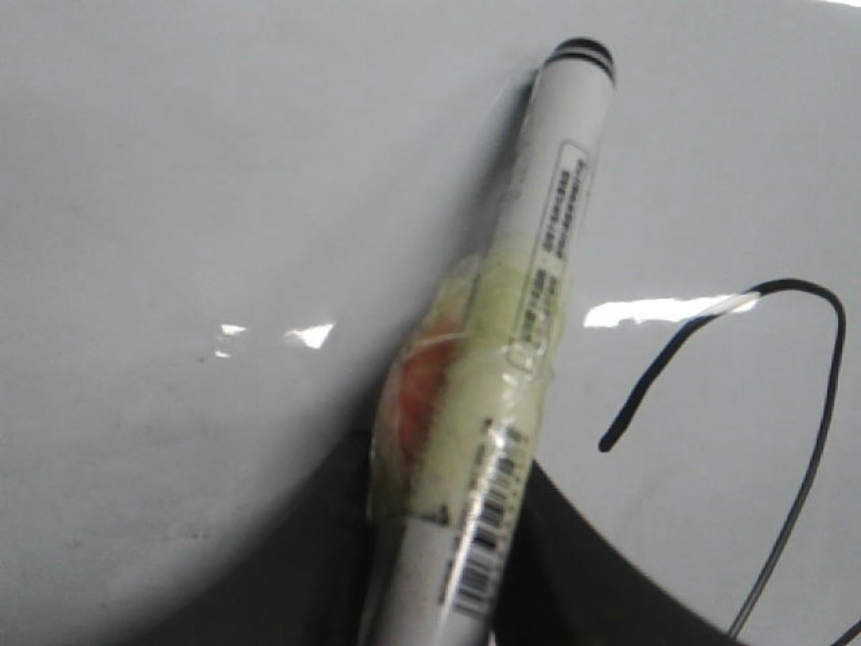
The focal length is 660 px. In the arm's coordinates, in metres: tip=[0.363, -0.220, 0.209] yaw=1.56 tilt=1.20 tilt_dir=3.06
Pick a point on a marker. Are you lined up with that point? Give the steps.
Marker: at (437, 602)
Spot straight below the gripper: (429, 484)
Error right in the image ≈ -0.003 m
Error up in the image ≈ -0.028 m
Image right, in the arm's axes = (cos(yaw), sin(yaw)) = (cos(1.56), sin(1.56)) = (0.011, 1.000)
Image up, in the arm's axes = (-sin(yaw), cos(yaw)) = (-1.000, 0.011)
Move = error right * image right + error up * image up = -0.003 * (0.011, 1.000) + (-0.028) * (-1.000, 0.011) = (0.028, -0.003) m
New position = tip + move = (0.363, -0.220) + (0.028, -0.003) = (0.391, -0.223) m
Distance to move = sqrt(0.028^2 + (-0.003)^2) = 0.028 m
Lined up (within 0.02 m)? 0.028 >= 0.02, so no
